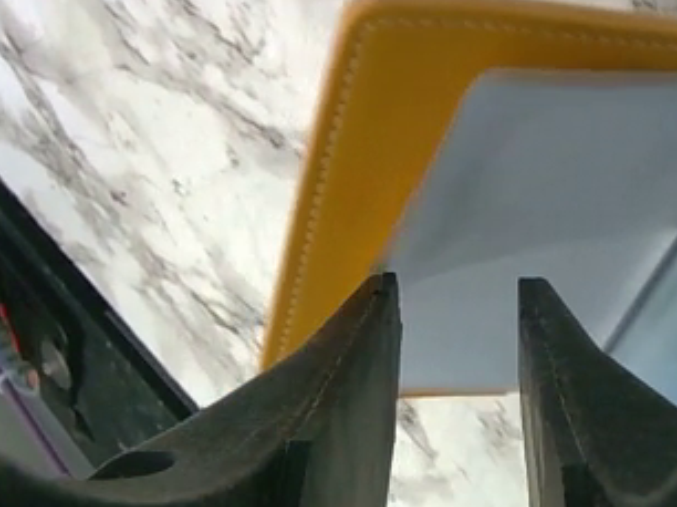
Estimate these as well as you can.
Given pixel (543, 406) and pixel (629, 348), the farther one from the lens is pixel (629, 348).
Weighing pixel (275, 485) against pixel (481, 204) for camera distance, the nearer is pixel (275, 485).
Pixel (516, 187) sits 0.142 meters from the camera.
